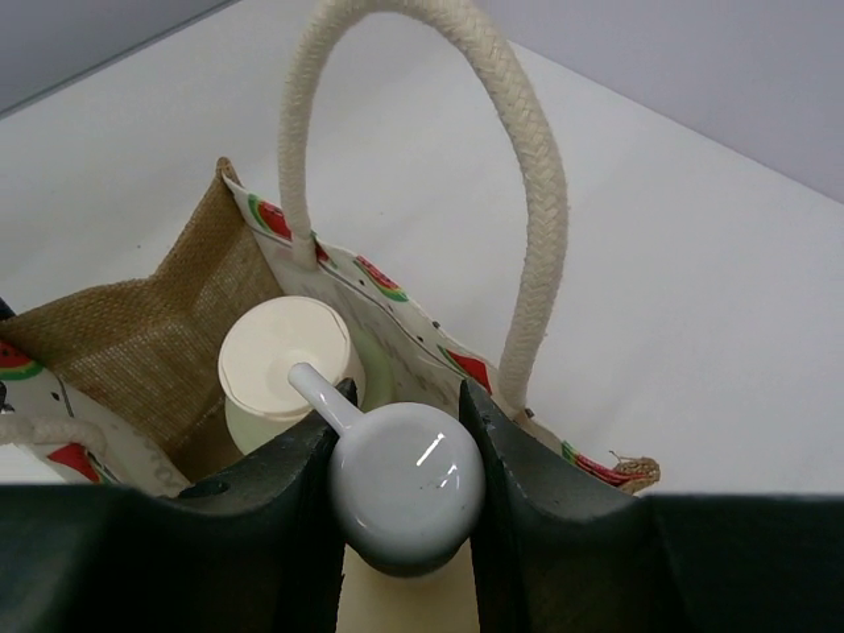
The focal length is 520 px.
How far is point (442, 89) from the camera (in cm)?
49.9
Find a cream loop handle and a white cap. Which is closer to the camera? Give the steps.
Cream loop handle: pixel (543, 168), depth ≈ 11.7 cm
White cap: pixel (288, 330), depth ≈ 18.4 cm
Depths: 11.7 < 18.4
Closer: cream loop handle
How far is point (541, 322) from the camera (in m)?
0.138
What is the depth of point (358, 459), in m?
0.102
